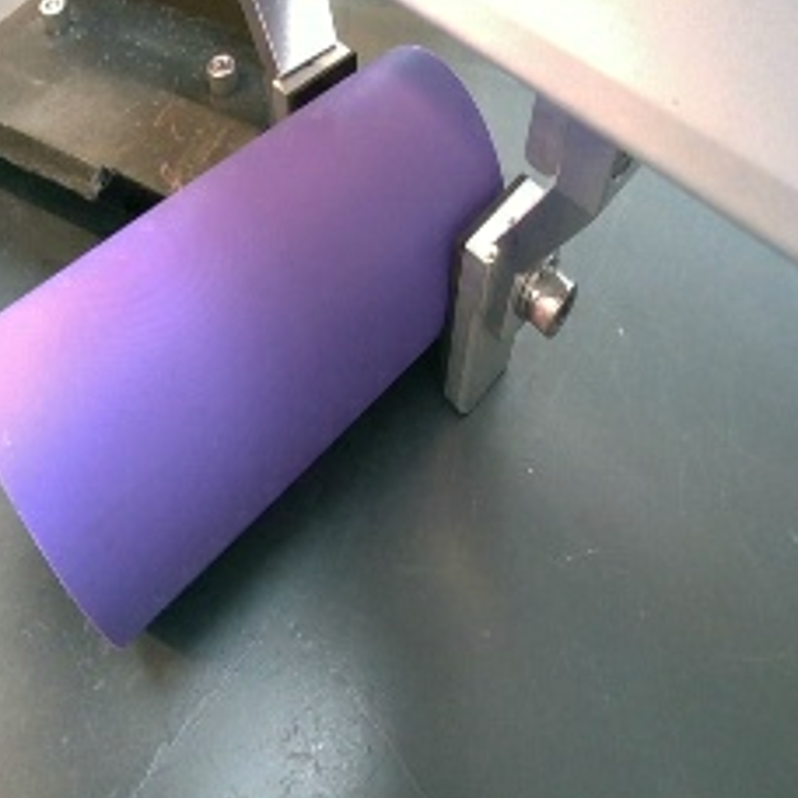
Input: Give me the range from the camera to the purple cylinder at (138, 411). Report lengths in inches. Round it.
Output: 3in.
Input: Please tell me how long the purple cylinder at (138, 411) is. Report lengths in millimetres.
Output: 103mm.
